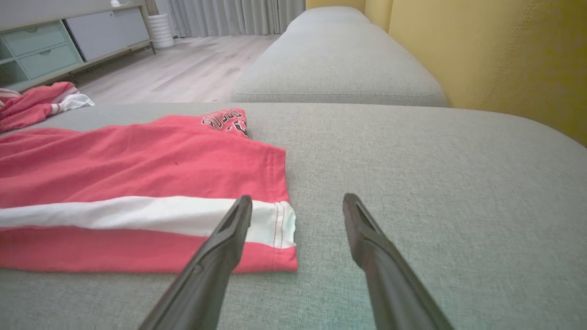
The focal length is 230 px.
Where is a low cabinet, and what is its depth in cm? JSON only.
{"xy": [105, 30], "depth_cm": 192.8}
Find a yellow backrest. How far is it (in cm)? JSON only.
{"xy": [482, 54], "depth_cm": 46.1}
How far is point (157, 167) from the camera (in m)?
0.187
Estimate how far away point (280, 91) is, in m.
0.549
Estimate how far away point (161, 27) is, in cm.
266.8
